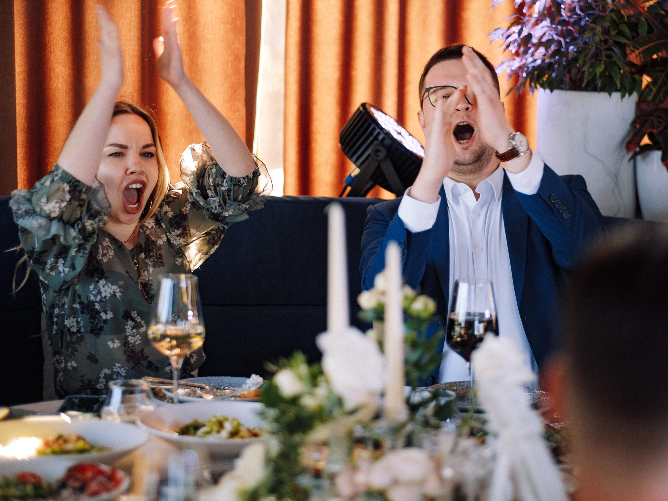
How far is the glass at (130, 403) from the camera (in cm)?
286.6
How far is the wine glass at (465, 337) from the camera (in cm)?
300.6
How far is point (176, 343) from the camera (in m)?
2.923
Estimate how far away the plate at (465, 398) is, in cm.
308.9
